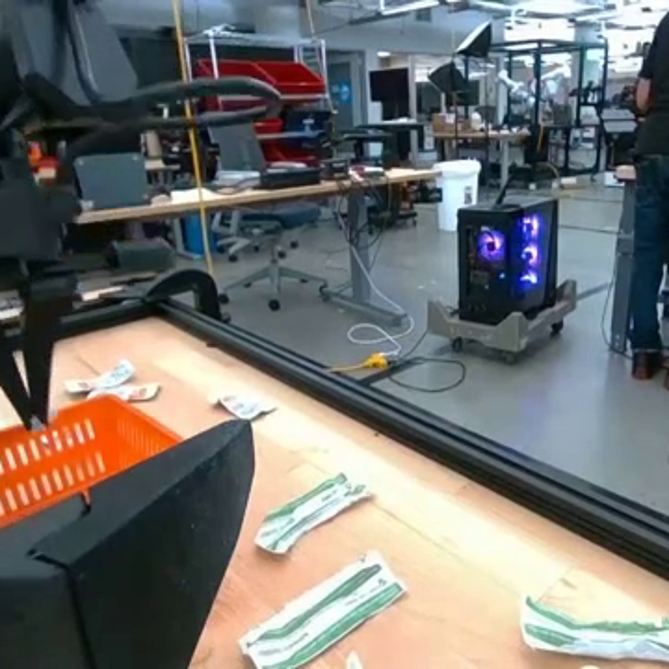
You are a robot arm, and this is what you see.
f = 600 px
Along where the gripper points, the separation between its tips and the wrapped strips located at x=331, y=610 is 137 millimeters.
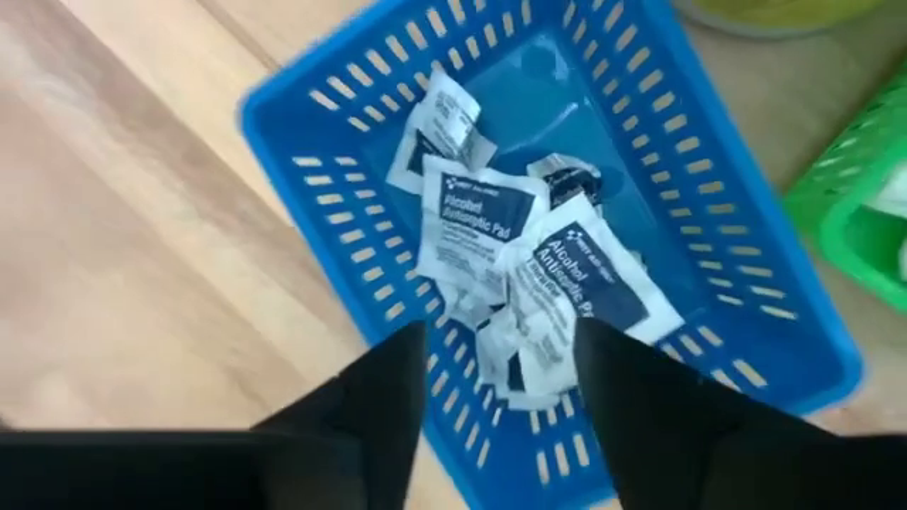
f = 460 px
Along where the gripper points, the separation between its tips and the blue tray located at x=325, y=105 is 54 millimeters.
